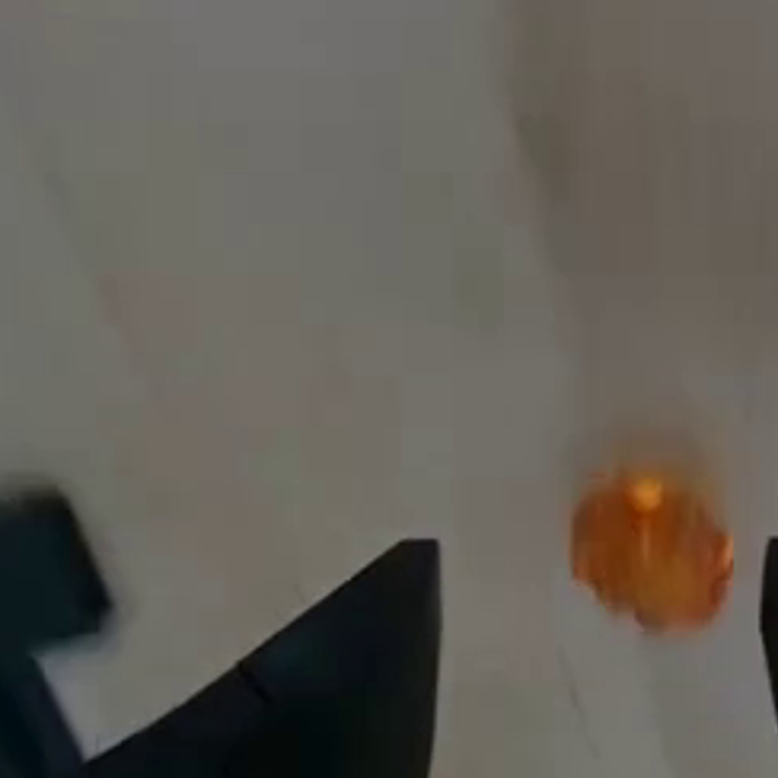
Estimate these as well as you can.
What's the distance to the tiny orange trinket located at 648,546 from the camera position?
The estimated depth of the tiny orange trinket located at 648,546 from the camera is 0.147 metres.
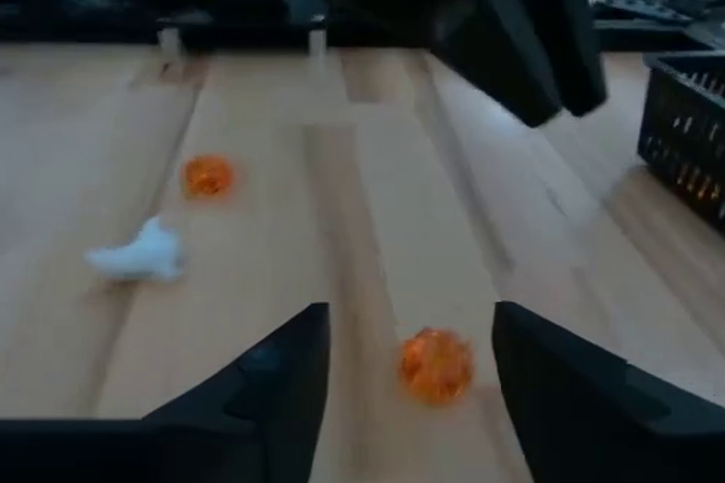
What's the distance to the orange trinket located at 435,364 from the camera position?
The estimated depth of the orange trinket located at 435,364 from the camera is 0.150 metres.
